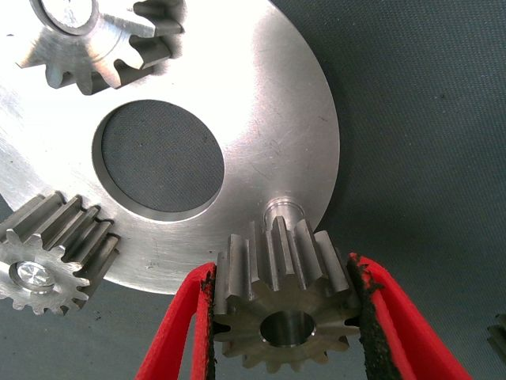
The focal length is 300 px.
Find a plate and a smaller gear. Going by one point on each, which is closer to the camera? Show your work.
Plate: at (261, 118), depth ~ 10.8 cm
Smaller gear: at (283, 304), depth ~ 8.0 cm
Compare the depths: 8.0 < 10.8
Answer: smaller gear
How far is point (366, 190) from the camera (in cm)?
12.7
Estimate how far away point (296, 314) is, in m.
0.089
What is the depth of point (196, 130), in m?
0.116
